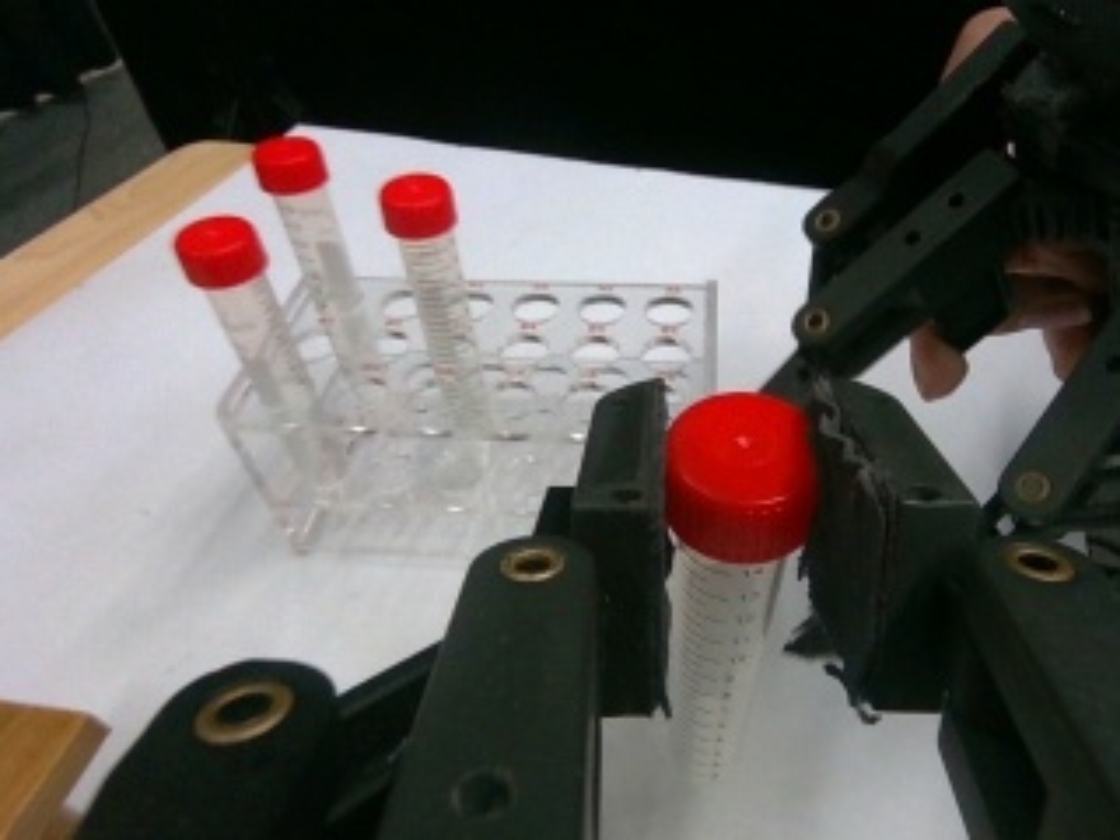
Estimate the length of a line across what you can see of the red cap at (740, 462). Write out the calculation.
True span: about 2.0 cm
Endpoints: (740, 393), (740, 561)
Apparent span = 561 - 393 = 168 px
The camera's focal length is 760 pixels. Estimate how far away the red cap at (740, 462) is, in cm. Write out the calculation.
Distance from the camera = focal length * true span / apparent span = 760 * 2.0 / 168 = 9.0 cm
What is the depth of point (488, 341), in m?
0.262
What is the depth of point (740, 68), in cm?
87.0
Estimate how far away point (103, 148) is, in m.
1.824
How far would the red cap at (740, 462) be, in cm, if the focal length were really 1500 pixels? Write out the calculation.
Distance from the camera = focal length * true span / apparent span = 1500 * 2.0 / 168 = 17.9 cm
